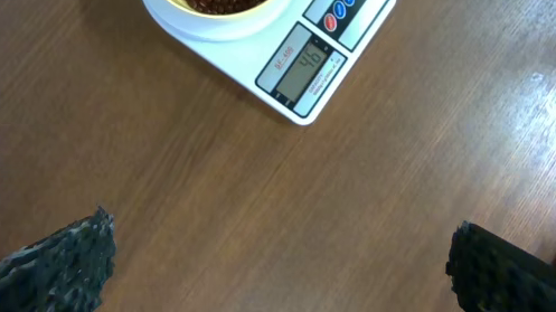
jaw tips to the bowl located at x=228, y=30 forward along the gripper's axis (inches) = 8.6
the bowl side relative to gripper (left/right) = left
sideways move to the display located at x=311, y=59 (inches; use signs: + is right) = 0.8
gripper advance to level with the display located at x=311, y=59 (inches) = 9.3
